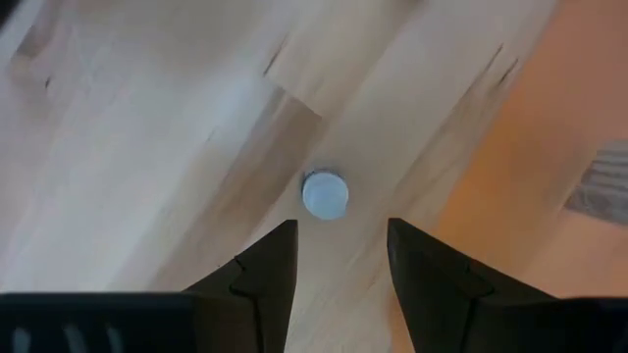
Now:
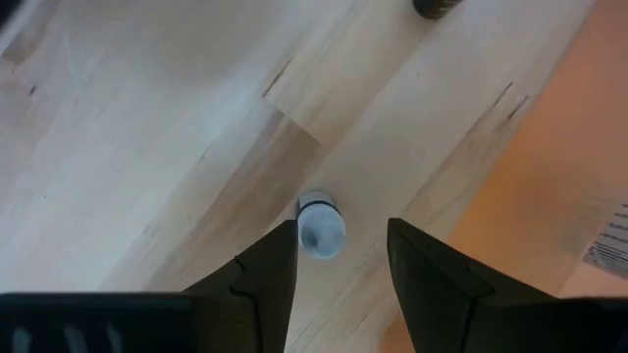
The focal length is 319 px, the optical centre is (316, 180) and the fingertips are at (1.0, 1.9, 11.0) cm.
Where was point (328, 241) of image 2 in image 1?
[333, 204]
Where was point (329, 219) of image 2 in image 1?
[332, 184]
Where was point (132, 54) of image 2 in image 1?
[137, 43]
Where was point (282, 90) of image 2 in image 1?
[281, 68]
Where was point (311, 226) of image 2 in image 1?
[316, 192]
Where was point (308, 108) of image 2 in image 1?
[307, 84]
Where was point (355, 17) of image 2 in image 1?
out of view
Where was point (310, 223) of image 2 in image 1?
[315, 189]
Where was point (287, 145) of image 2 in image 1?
[290, 121]
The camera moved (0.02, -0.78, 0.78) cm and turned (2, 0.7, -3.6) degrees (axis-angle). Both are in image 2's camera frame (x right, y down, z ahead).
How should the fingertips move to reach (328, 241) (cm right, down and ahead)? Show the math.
Same point in image 1: (333, 204)
Lens distortion: small
Without the rotation = (333, 204) rotated by (-2, -0.7, 3.6) degrees = (327, 216)
Parallax in y = 216 - 241 = -25 px
Pixels from centre = 216 - 180 = 36 px
Depth = (focal length · move down - pixels from centre · move ahead) / parallax = (319 · (-0.78) - 36 · 0.78) / (-25) = (-248.82 - 28.08) / (-25) = -276.9 / (-25) = 11.1 cm
Right of the camera = (x - centre x) · depth / focal length = (328 - 316) · 11.1 / 319 = 0.4 cm
Down from the camera = (y - centre y) · depth / focal length = (241 - 180) · 11.1 / 319 = 2.1 cm
From the fingertips = (right, down, depth) - fingertips = (0.4, 2.1, 11.1) - (1.0, 1.9, 11.0) = (-0.6, 0.2, 0.1) cm
Between the fingers? yes
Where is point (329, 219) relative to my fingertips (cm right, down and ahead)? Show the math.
Same point in image 1: (332, 184)
Lens distortion: small
Without the rotation = (332, 184) rotated by (-2, -0.7, 3.6) degrees = (327, 196)
Parallax in y = 196 - 219 = -23 px
Pixels from centre = 196 - 180 = 16 px
Depth = (focal length · move down - pixels from centre · move ahead) / parallax = (319 · (-0.78) - 16 · 0.78) / (-23) = (-248.82 - 12.48) / (-23) = -261.3 / (-23) = 11.4 cm
Right of the camera = (x - centre x) · depth / focal length = (329 - 316) · 11.4 / 319 = 0.5 cm
Down from the camera = (y - centre y) · depth / focal length = (219 - 180) · 11.4 / 319 = 1.4 cm
From the fingertips = (right, down, depth) - fingertips = (0.5, 1.4, 11.4) - (1.0, 1.9, 11.0) = (-0.5, -0.5, 0.4) cm
Between the fingers? maybe
